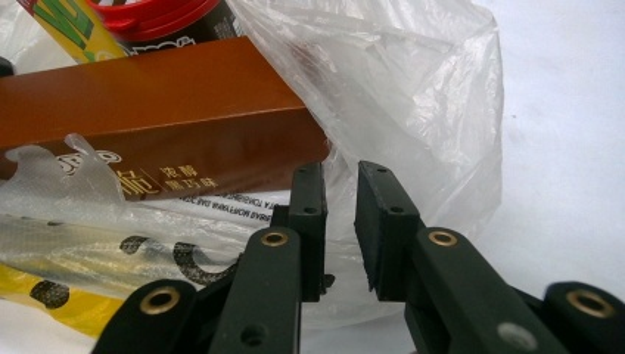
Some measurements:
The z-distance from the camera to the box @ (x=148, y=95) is 0.131 m.
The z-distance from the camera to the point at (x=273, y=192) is 0.154 m.
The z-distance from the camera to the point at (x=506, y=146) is 0.146 m.
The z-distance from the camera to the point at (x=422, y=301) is 0.068 m.
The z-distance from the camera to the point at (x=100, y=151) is 0.128 m.
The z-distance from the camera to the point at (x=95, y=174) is 0.139 m.
